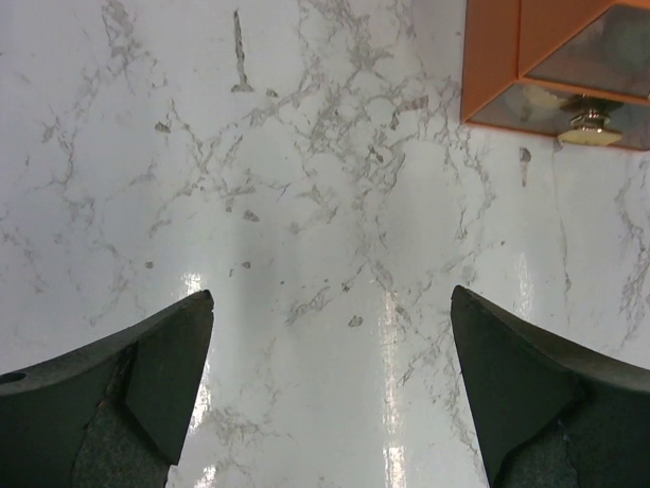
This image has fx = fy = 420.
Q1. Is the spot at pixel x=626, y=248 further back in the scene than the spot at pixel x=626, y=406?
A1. yes

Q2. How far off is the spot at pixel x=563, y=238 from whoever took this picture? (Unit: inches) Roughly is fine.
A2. around 13 in

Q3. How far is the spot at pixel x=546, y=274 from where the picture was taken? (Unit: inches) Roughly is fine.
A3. around 13 in

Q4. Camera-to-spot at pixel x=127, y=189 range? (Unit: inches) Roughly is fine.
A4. around 11 in

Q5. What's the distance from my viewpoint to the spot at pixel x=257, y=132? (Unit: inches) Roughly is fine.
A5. around 12 in

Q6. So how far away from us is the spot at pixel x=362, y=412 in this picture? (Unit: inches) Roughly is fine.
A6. around 11 in

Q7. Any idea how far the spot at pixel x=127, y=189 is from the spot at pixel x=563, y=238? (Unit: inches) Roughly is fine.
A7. around 13 in

